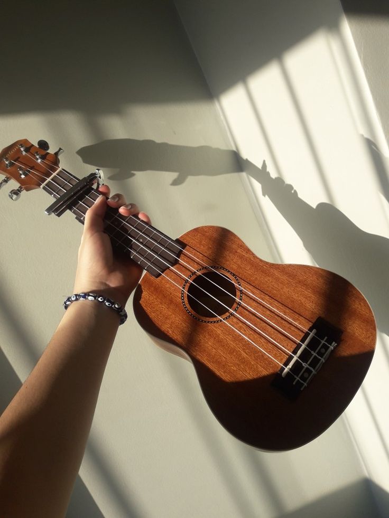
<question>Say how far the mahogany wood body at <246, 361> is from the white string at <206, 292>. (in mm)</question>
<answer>88</answer>
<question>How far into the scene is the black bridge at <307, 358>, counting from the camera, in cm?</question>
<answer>52.1</answer>
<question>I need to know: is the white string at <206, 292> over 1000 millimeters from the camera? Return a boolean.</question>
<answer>False</answer>
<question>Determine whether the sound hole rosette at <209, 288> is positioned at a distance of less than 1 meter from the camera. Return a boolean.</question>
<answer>True</answer>
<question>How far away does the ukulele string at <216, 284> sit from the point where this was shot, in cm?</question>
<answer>57.6</answer>
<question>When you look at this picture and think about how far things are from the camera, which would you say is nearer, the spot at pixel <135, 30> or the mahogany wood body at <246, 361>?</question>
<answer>mahogany wood body at <246, 361></answer>
